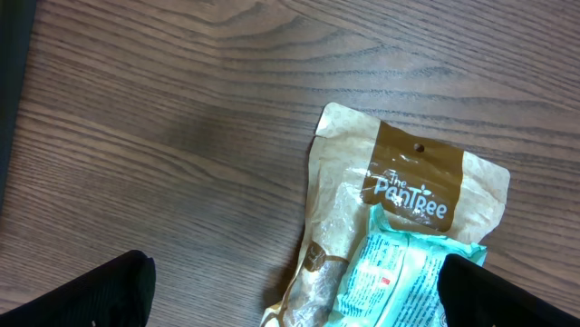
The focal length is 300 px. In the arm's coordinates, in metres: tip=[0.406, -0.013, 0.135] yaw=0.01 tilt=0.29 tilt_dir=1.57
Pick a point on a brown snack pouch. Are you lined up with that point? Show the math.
Brown snack pouch: at (438, 187)
Where the gripper would land: (289, 176)
Error right in the image ≈ 0.106 m
Error up in the image ≈ -0.001 m
Image right, in the arm's axes = (cos(yaw), sin(yaw)) = (cos(0.01), sin(0.01)) = (1.000, 0.010)
Image up, in the arm's axes = (-sin(yaw), cos(yaw)) = (-0.010, 1.000)
Move = error right × image right + error up × image up = 0.106 × (1.000, 0.010) + (-0.001) × (-0.010, 1.000) = (0.106, 0.000) m
Goal = tip + move = (0.406, -0.013) + (0.106, 0.000) = (0.512, -0.013) m
Length of the move = √(0.106² + 0.000²) = 0.106 m
Lined up (within 0.02 m)? 0.106 ≥ 0.02, so no
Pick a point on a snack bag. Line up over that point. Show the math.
Snack bag: at (387, 298)
Where the gripper would land: (289, 176)
Error right in the image ≈ 0.066 m
Error up in the image ≈ -0.072 m
Image right, in the arm's axes = (cos(yaw), sin(yaw)) = (cos(0.01), sin(0.01)) = (1.000, 0.010)
Image up, in the arm's axes = (-sin(yaw), cos(yaw)) = (-0.010, 1.000)
Move = error right × image right + error up × image up = 0.066 × (1.000, 0.010) + (-0.072) × (-0.010, 1.000) = (0.067, -0.071) m
Goal = tip + move = (0.406, -0.013) + (0.067, -0.071) = (0.473, -0.084) m
Length of the move = √(0.067² + (-0.071)²) = 0.098 m
Lined up already (within 0.02 m)? 0.098 ≥ 0.02, so no
